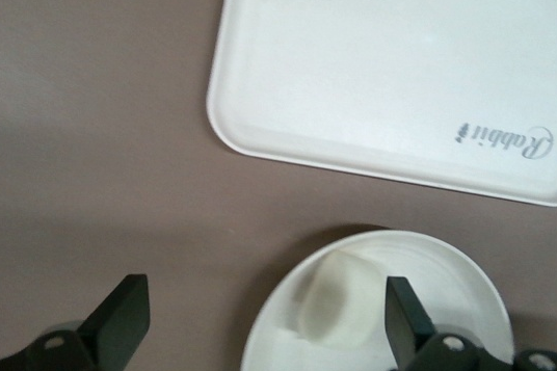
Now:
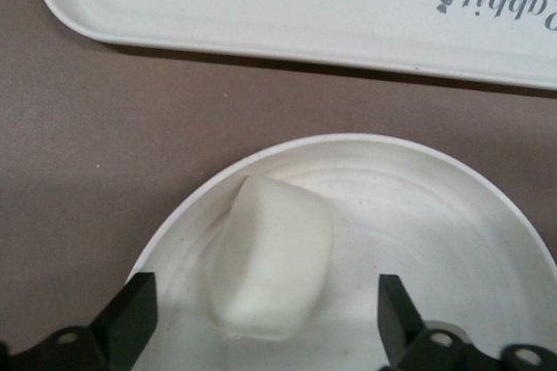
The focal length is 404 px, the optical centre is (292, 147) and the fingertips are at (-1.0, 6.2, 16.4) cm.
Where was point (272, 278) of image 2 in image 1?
[354, 321]
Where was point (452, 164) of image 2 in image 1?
[460, 256]
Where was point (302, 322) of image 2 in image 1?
[362, 343]
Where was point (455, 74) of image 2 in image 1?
[462, 187]
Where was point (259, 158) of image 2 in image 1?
[344, 243]
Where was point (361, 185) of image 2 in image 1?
[396, 254]
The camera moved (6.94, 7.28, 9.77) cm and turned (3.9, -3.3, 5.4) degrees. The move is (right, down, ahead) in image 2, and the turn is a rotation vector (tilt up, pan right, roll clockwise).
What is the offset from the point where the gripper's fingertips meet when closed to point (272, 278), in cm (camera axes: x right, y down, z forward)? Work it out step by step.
Same point in image 1: (354, 321)
Lens distortion: small
Corrected for the turn = (354, 321) rotated by (-3.9, 3.3, -5.4) degrees = (399, 349)
Parallax in x = 399 − 272 = 127 px
Pixels from centre = 399 − 292 = 107 px
Depth = (focal length × move right − pixels from centre × move ahead) / parallax = (404 × 6.94 − 107 × 9.77) / 127 = (2803.76 − 1045.39) / 127 = 1758.37 / 127 = 13.8 cm
Right of the camera = (x − centre x) × depth / focal length = (272 − 292) × 13.8 / 404 = -0.7 cm
Down from the camera = (y − centre y) × depth / focal length = (278 − 147) × 13.8 / 404 = 4.5 cm
Offset = (right, down, depth) − fingertips = (-0.7, 4.5, 13.8) − (-1.0, 6.2, 16.4) = (0.3, -1.7, -2.6) cm
Is that point where the fingertips would close? no
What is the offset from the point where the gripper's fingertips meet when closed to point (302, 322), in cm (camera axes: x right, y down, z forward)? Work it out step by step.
Same point in image 1: (362, 343)
Lens distortion: small
Corrected for the turn = (362, 343) rotated by (-3.9, 3.3, -5.4) degrees = (410, 372)
Parallax in x = 410 − 302 = 108 px
Pixels from centre = 410 − 292 = 118 px
Depth = (focal length × move right − pixels from centre × move ahead) / parallax = (404 × 6.94 − 118 × 9.77) / 108 = (2803.76 − 1152.86) / 108 = 1650.9 / 108 = 15.3 cm
Right of the camera = (x − centre x) × depth / focal length = (302 − 292) × 15.3 / 404 = 0.4 cm
Down from the camera = (y − centre y) × depth / focal length = (322 − 147) × 15.3 / 404 = 6.6 cm
Offset = (right, down, depth) − fingertips = (0.4, 6.6, 15.3) − (-1.0, 6.2, 16.4) = (1.4, 0.4, -1.1) cm
Is that point where the fingertips would close? yes
